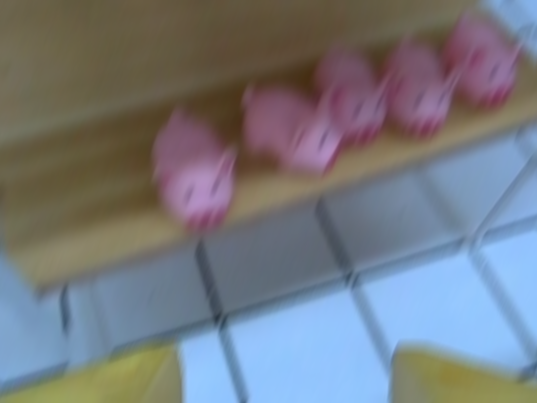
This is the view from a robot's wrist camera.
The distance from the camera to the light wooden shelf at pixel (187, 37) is 30 centimetres.
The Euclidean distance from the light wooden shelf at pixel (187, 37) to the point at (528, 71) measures 19 centimetres.
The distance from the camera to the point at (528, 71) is 29 centimetres.
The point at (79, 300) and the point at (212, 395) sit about 11 centimetres from each other.
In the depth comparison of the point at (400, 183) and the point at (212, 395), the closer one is the point at (212, 395).
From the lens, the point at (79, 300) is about 38 centimetres away.
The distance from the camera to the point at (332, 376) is 36 centimetres.
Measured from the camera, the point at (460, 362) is 8 centimetres away.
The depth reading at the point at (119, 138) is 26 centimetres.
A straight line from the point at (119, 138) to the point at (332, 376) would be 21 centimetres long.
